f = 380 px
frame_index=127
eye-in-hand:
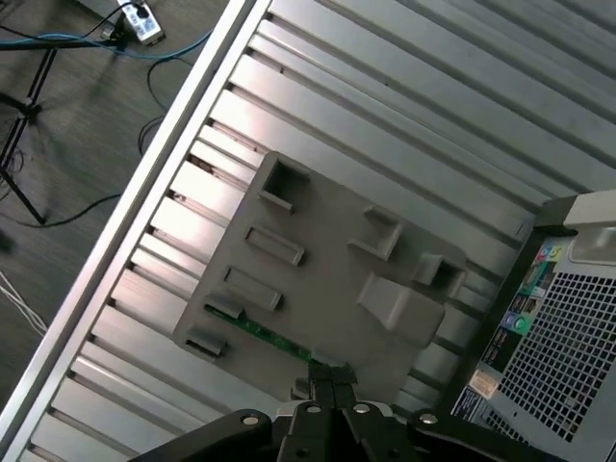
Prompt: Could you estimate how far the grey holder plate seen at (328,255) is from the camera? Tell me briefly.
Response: It's about 361 mm away.

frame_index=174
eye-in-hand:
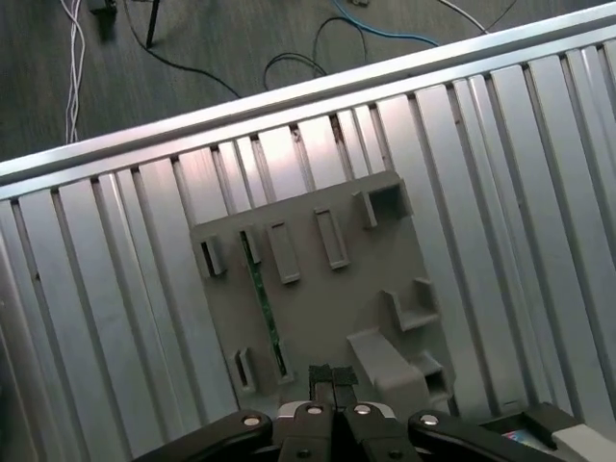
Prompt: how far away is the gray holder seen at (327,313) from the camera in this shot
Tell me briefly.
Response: Approximately 362 mm.

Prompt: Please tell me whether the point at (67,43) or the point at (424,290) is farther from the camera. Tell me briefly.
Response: The point at (67,43) is the more distant one.

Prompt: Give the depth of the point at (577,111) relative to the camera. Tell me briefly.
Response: I'd estimate 378 mm.

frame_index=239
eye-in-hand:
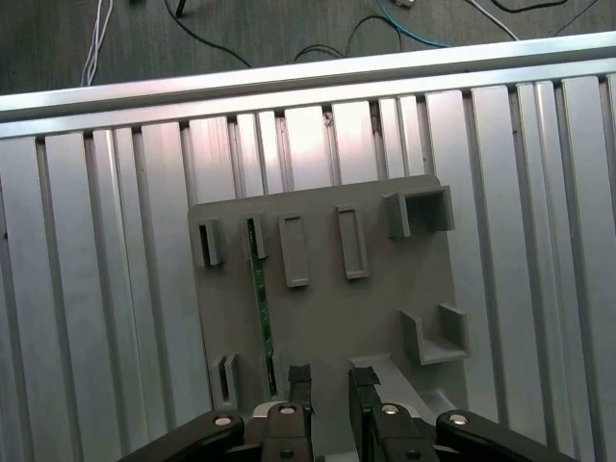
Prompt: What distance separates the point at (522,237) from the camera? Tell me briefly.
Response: Maybe 321 mm.

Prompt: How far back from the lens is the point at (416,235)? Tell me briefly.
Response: That's 311 mm.

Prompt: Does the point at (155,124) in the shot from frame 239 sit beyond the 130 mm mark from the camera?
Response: Yep.

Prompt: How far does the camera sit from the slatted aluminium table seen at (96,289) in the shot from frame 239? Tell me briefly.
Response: About 313 mm from the camera.

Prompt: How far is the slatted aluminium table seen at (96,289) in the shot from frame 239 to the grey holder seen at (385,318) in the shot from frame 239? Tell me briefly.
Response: It comes to 238 mm.

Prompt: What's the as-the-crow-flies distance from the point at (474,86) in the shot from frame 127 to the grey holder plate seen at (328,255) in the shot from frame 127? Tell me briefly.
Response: I'd say 223 mm.

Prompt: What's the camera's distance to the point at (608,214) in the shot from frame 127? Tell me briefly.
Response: I'd estimate 273 mm.

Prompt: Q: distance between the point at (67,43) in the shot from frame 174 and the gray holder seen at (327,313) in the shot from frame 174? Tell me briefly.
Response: I get 1306 mm.

